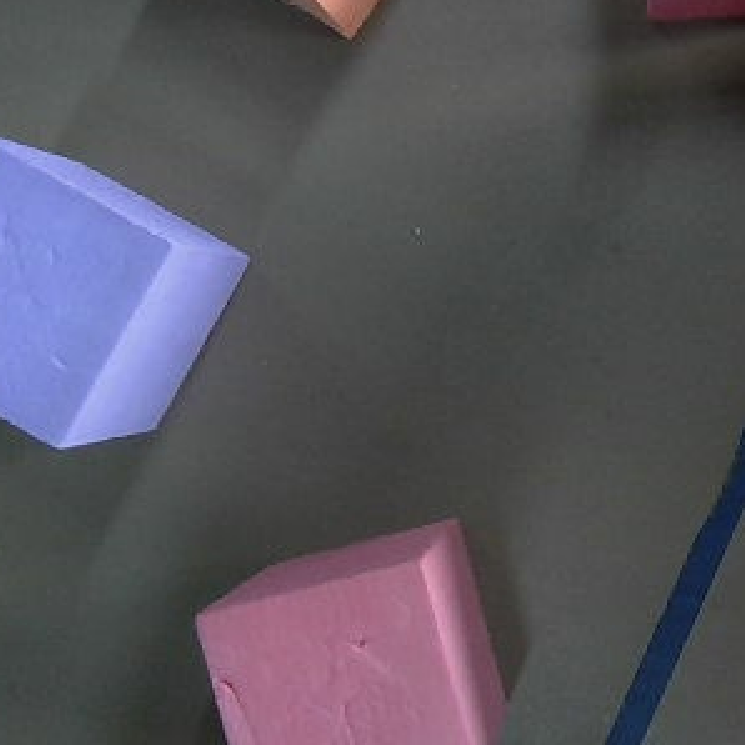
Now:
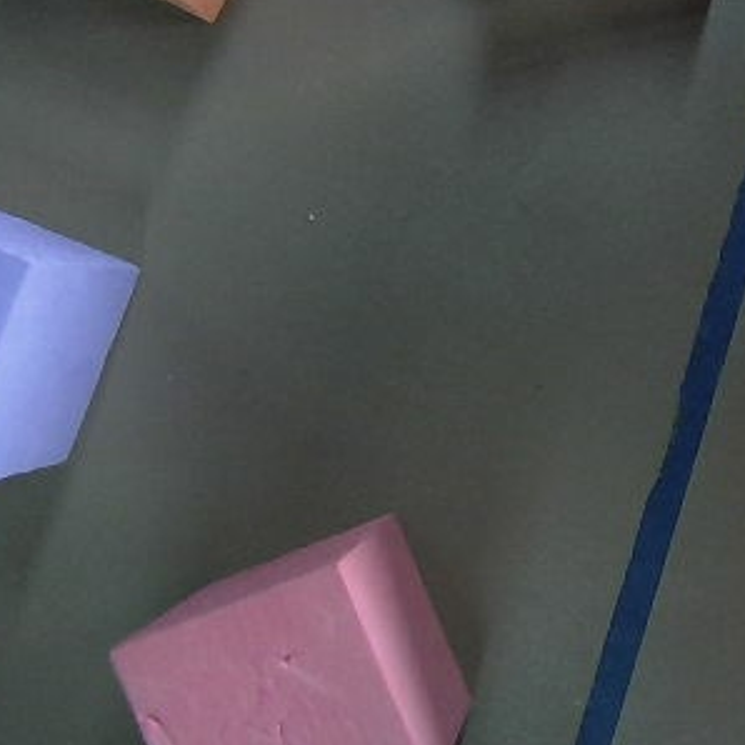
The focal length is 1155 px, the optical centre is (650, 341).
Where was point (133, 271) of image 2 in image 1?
[245, 260]
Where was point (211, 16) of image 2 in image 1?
[351, 34]
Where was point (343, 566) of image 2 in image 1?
[424, 563]
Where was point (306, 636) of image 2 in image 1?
[381, 624]
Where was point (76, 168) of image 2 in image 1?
[203, 157]
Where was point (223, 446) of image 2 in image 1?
[306, 434]
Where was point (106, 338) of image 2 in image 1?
[211, 320]
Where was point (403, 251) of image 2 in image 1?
[500, 274]
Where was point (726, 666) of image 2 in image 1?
out of view
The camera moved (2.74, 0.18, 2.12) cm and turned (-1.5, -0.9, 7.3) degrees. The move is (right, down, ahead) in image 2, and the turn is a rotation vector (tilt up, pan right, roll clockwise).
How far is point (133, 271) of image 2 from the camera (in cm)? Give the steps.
Match in image 1: (245, 260)
Lens distortion: small
With the camera's turn undone = (245, 260) rotated by (1.5, 0.9, -7.3) degrees = (256, 281)
Parallax in x = 256 - 133 = 123 px
Pixels from centre = 256 - 650 = -394 px
Depth = (focal length × move right - pixels from centre × move ahead) / parallax = (1155 × 2.74 - (-394) × 2.12) / 123 = (3164.7 - (-835.28)) / 123 = 3999.98 / 123 = 32.5 cm
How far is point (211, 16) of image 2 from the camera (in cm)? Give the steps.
Match in image 1: (351, 34)
Lens distortion: small
With the camera's turn undone = (351, 34) rotated by (1.5, 0.9, -7.3) degrees = (330, 42)
Parallax in x = 330 - 211 = 119 px
Pixels from centre = 330 - 650 = -320 px
Depth = (focal length × move right - pixels from centre × move ahead) / parallax = (1155 × 2.74 - (-320) × 2.12) / 119 = (3164.7 - (-678.4)) / 119 = 3843.1 / 119 = 32.3 cm
